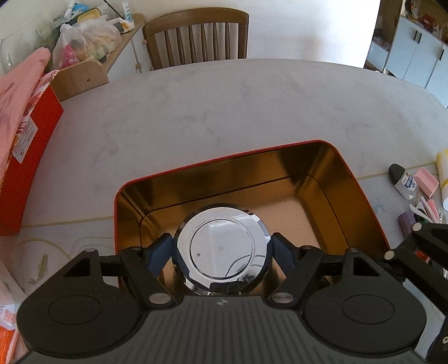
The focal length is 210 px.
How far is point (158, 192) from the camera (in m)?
0.167
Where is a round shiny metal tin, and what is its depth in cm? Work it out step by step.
Position in the image: (223, 251)
Endpoints: (172, 250), (271, 247)
Size in the image = sqrt((271 - 172)**2 + (250 - 247)**2) = 99 px
True size ~ 6.8 cm
Depth = focal length * true size / size in the image = 210 * 6.8 / 99 = 14.4 cm
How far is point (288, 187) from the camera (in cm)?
20.3
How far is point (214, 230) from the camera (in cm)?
14.7
